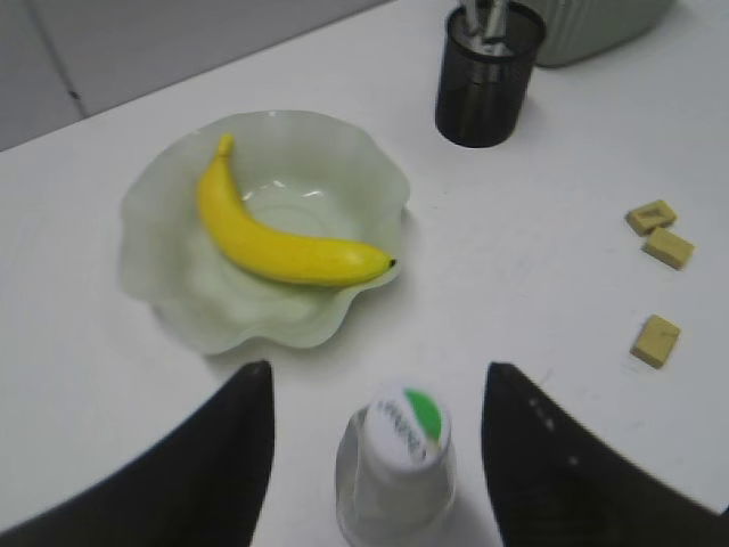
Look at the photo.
The longest side of the small yellowish eraser at [654, 344] is approximately 3cm.
The small tan block eraser at [664, 245] and the small yellowish eraser at [654, 344] are 9cm apart.
From where the picture was taken, the small yellowish eraser at [654, 344] is about 39cm away.
Between the bottle at [395, 466] and the small tan block eraser at [664, 245], the lens is nearest to the bottle.
